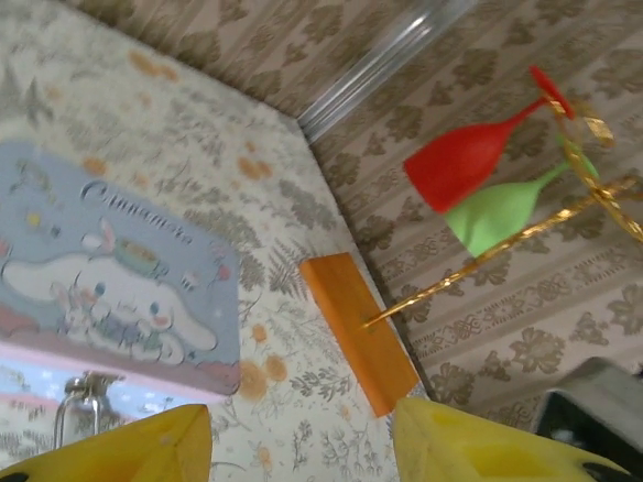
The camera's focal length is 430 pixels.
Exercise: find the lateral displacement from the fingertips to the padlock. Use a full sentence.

Lining my fingers up with the padlock takes a sideways move of 121mm to the left.

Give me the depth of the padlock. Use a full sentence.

The z-distance from the camera to the padlock is 235mm.

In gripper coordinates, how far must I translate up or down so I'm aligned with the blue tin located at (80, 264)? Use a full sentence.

The TCP, moving up or down in the end effector's frame to center on the blue tin located at (80, 264), needs to go 33mm down.

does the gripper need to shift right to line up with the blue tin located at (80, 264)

no

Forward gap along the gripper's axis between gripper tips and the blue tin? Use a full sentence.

The along-axis distance from the fingertips to the blue tin works out to 147mm.

